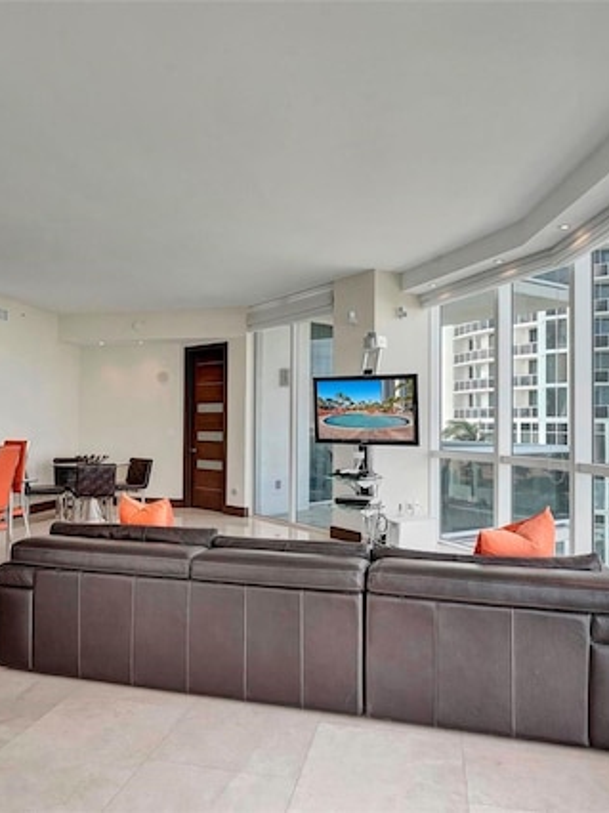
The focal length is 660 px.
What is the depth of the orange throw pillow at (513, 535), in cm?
302.3
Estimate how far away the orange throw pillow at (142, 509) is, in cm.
357.4
